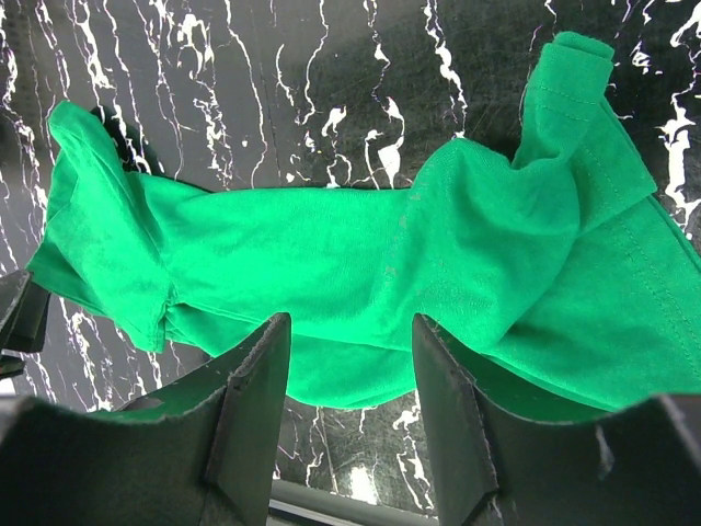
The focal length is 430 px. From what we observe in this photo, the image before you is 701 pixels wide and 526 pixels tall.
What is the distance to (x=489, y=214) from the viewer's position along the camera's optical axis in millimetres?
202

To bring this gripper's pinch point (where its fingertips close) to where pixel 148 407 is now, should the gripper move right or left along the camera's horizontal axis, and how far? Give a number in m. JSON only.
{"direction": "left", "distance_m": 0.033}

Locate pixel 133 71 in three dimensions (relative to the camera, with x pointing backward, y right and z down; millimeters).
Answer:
(-369, -193, -170)

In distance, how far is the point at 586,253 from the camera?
0.709 ft

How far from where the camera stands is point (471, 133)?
0.239 m

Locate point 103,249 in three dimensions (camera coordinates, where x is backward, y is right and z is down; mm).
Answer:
(-385, -228, -17)

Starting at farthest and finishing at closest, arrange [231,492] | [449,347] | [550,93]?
[550,93]
[449,347]
[231,492]

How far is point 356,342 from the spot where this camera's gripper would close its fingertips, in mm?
138

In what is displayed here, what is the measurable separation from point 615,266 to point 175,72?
13.48 inches

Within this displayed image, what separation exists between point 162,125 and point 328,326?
9.07 inches

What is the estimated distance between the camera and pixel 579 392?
8.52 inches

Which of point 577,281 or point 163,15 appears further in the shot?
point 163,15

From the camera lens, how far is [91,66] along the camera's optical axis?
39.6 cm

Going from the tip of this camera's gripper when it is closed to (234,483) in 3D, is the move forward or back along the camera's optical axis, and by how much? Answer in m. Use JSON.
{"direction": "back", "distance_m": 0.067}

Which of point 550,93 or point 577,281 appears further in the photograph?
point 577,281

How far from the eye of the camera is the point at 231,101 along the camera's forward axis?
1.051 feet

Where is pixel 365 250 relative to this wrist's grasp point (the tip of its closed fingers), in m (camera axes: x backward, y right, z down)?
(-0.128, 0.008, -0.031)

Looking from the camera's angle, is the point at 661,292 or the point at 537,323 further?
the point at 537,323

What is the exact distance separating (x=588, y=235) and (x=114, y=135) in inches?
15.94

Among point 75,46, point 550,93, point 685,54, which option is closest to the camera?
point 550,93

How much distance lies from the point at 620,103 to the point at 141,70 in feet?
1.181

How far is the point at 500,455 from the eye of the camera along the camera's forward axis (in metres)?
0.062

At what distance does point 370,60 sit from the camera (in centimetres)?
26.0

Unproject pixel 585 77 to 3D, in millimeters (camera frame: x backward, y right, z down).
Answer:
(-152, 83, -68)

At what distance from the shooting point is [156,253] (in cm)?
35.9

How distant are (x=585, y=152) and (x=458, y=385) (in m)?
0.155

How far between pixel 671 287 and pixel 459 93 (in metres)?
0.145
